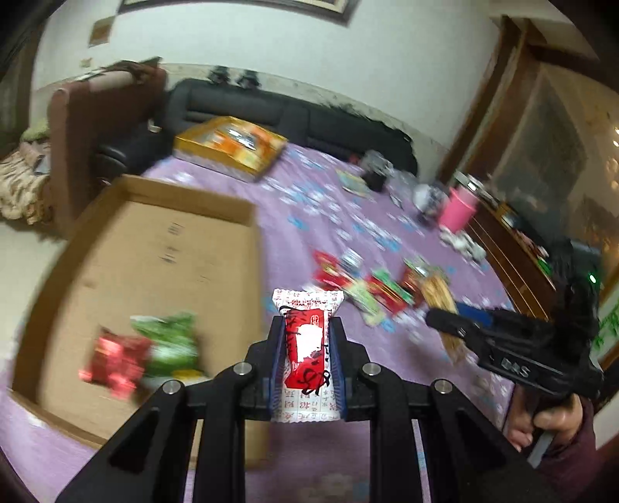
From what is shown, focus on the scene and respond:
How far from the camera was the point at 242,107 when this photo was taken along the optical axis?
48.07 inches

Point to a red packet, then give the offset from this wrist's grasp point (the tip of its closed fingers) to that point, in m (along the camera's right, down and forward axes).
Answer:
[116, 364], offset (-0.126, 0.033, -0.022)

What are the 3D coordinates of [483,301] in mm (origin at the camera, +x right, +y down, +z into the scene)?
(374, 86, 403)

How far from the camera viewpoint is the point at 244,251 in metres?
0.290

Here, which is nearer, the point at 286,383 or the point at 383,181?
the point at 286,383

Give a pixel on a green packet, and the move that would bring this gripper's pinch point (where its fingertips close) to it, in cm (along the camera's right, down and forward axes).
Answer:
(170, 341), offset (-9.9, 2.3, 1.6)

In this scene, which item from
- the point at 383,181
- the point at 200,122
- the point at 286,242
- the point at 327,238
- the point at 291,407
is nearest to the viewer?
the point at 291,407

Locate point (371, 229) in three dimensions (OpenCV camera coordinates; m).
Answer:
(0.122, -0.061, 0.442)

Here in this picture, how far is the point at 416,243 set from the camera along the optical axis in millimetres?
481

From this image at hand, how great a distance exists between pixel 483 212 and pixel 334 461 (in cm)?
142.2

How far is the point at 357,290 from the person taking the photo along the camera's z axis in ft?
0.929

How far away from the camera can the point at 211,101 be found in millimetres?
1158

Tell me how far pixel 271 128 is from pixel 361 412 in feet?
5.097

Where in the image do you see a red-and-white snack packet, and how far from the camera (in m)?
(308, 344), 0.108 m

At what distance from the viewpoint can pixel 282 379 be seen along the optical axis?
0.096 meters

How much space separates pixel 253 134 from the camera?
536 millimetres

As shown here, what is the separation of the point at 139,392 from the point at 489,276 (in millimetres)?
709

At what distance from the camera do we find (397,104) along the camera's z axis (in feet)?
4.703

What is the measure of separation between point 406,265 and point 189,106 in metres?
1.560

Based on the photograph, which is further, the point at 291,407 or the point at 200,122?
the point at 200,122
